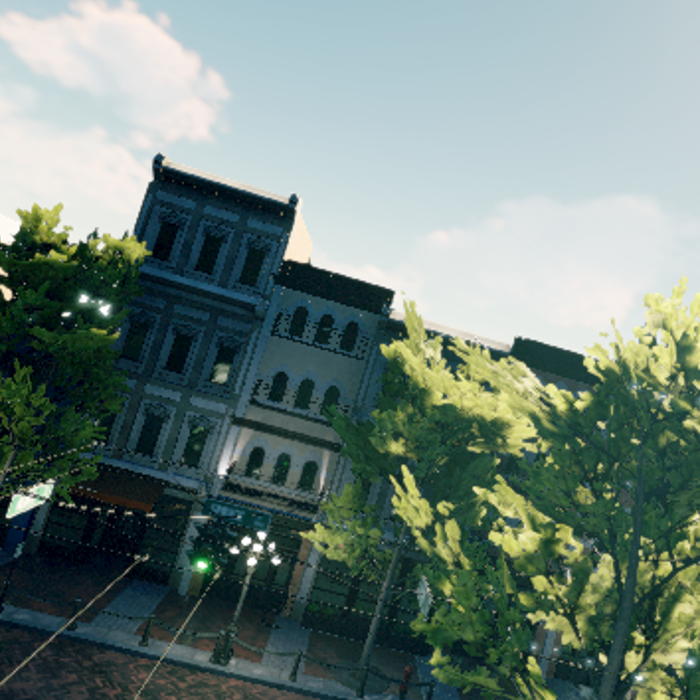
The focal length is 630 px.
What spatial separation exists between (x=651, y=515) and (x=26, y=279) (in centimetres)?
1991

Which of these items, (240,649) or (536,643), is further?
(536,643)

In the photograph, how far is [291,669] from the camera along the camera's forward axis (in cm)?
1967

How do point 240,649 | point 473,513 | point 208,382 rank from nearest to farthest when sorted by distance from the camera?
point 473,513 < point 240,649 < point 208,382

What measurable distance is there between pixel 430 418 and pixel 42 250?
12649 millimetres

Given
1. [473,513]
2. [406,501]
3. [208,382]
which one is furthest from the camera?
[208,382]

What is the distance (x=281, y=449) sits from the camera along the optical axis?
23.8 meters

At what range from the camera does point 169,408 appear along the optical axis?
23.8 metres

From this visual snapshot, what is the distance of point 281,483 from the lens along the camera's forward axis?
23936 millimetres

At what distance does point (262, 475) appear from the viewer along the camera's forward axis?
2243 centimetres

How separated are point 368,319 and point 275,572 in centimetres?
965

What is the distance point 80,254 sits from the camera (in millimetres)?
21630

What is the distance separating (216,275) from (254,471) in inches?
286

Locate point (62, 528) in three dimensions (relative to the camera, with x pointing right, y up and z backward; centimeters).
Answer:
(-966, -609, -2367)

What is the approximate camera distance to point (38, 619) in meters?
19.3

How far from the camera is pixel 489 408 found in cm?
1544

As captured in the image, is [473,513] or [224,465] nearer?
[473,513]

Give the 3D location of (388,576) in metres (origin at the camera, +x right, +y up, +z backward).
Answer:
(1.32, -7.01, -20.05)

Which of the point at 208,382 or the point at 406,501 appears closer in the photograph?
the point at 406,501

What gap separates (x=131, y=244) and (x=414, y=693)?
16.0 metres

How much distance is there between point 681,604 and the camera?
750cm

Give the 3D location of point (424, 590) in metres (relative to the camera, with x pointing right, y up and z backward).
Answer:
(1.73, -5.34, -14.30)

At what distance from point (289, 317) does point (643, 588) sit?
16.7m
